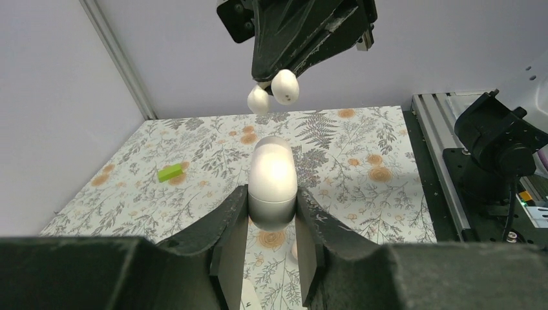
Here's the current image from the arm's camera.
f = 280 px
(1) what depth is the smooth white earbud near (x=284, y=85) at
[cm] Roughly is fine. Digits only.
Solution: 14
